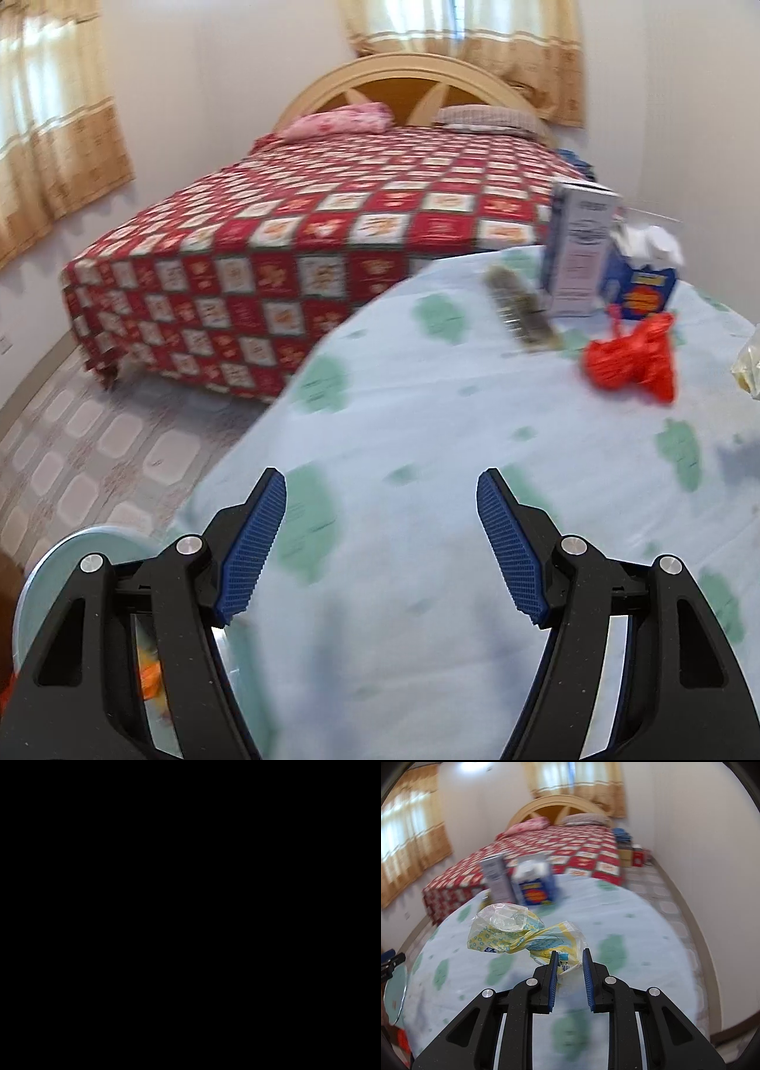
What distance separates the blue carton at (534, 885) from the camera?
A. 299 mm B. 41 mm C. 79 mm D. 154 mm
A. 299 mm
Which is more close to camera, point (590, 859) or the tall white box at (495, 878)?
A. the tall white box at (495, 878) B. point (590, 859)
A. the tall white box at (495, 878)
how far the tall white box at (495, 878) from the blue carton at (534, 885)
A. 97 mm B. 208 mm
A. 97 mm
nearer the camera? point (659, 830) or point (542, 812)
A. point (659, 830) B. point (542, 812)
A. point (659, 830)
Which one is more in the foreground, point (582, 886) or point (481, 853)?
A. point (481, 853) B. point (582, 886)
B. point (582, 886)
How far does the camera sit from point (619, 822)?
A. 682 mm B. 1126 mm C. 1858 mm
C. 1858 mm
